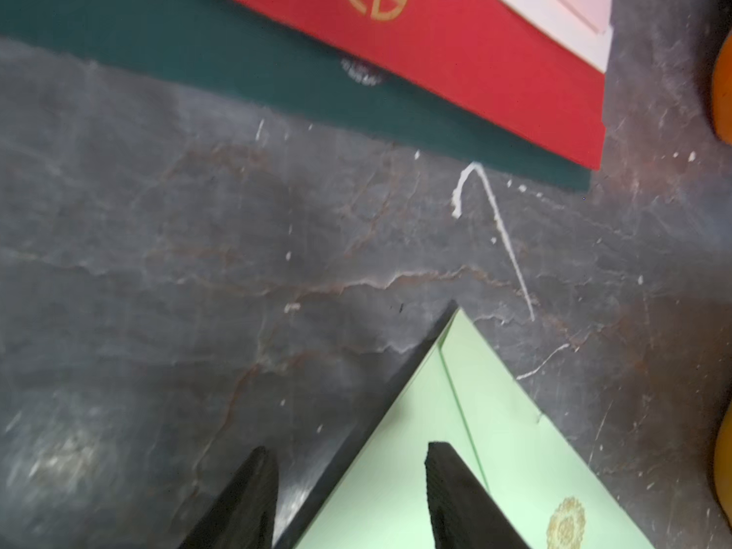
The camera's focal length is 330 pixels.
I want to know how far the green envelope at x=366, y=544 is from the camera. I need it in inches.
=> 4.3 in
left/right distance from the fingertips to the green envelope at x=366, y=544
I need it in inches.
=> right by 0.2 in
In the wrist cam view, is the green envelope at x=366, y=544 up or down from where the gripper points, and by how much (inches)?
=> down by 1.4 in
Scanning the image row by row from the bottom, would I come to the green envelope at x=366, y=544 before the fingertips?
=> yes
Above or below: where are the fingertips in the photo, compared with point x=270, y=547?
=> above
